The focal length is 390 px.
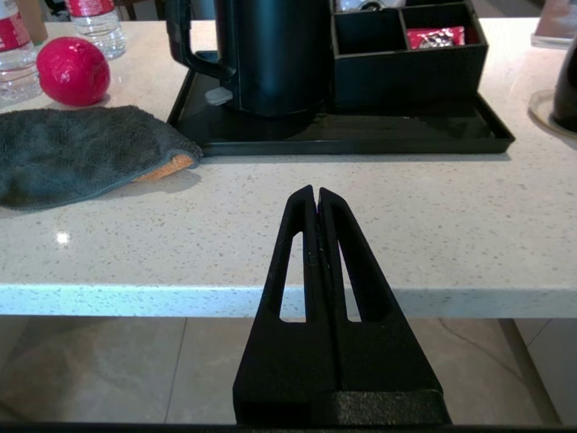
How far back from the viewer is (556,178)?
1.243ft

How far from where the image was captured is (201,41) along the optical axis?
0.65 m

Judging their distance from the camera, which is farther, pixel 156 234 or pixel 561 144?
pixel 561 144

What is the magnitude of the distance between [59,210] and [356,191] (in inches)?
10.92

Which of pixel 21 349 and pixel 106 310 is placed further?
pixel 21 349

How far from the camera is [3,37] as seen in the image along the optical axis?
1.492 ft

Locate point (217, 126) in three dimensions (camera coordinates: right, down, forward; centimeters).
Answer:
(-8.3, -10.5, 45.2)

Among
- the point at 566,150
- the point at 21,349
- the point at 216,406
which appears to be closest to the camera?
the point at 566,150

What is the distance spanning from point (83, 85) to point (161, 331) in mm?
977

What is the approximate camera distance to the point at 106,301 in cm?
30.5

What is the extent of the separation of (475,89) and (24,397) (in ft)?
4.52

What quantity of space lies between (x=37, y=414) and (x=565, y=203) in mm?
1345

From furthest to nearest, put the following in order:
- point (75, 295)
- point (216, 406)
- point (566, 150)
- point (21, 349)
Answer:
point (21, 349)
point (216, 406)
point (566, 150)
point (75, 295)

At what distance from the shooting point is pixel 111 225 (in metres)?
0.34

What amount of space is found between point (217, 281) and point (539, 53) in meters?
0.60

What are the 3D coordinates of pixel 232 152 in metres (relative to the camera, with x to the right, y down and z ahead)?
(-0.059, -0.067, 0.409)

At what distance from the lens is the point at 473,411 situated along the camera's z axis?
106.6 centimetres

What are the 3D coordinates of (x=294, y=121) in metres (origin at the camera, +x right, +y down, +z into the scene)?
(0.006, -0.111, 0.457)

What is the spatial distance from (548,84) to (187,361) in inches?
44.21

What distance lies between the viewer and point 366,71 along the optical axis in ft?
1.47

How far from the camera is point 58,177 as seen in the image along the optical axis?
363mm

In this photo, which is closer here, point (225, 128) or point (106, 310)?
point (106, 310)

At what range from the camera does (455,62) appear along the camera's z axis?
1.436ft
